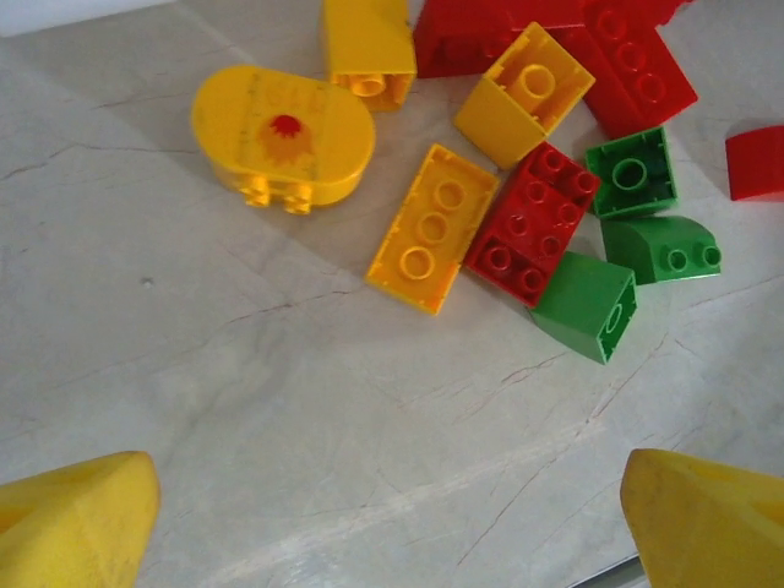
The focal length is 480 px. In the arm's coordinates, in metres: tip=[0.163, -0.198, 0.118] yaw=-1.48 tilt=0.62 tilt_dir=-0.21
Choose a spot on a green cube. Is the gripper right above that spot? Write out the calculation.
Green cube: at (586, 306)
Where the gripper would land: (335, 418)
Error right in the picture ≈ 0.094 m
Error up in the picture ≈ 0.043 m
Picture right, in the arm's axes = (cos(yaw), sin(yaw)) = (cos(-1.48), sin(-1.48)) = (0.091, -0.996)
Picture up, in the arm's axes = (-sin(yaw), cos(yaw)) = (0.996, 0.091)
Move = error right · picture right + error up · picture up = 0.094 · (0.091, -0.996) + 0.043 · (0.996, 0.091) = (0.051, -0.090) m
Goal = tip + move = (0.163, -0.198) + (0.051, -0.090) = (0.214, -0.288) m
Distance to move = √(0.051² + (-0.090)²) = 0.103 m
Lined up (within 0.02 m)? 0.103 ≥ 0.02, so no
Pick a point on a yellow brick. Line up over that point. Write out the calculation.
Yellow brick: at (425, 244)
Where the gripper would land: (335, 418)
Error right in the picture ≈ 0.034 m
Error up in the picture ≈ 0.068 m
Picture right, in the arm's axes = (cos(yaw), sin(yaw)) = (cos(-1.48), sin(-1.48)) = (0.091, -0.996)
Picture up, in the arm's axes = (-sin(yaw), cos(yaw)) = (0.996, 0.091)
Move = error right · picture right + error up · picture up = 0.034 · (0.091, -0.996) + 0.068 · (0.996, 0.091) = (0.071, -0.028) m
Goal = tip + move = (0.163, -0.198) + (0.071, -0.028) = (0.234, -0.226) m
Distance to move = √(0.071² + (-0.028)²) = 0.076 m
Lined up to begin with (within 0.02 m)? 0.076 ≥ 0.02, so no
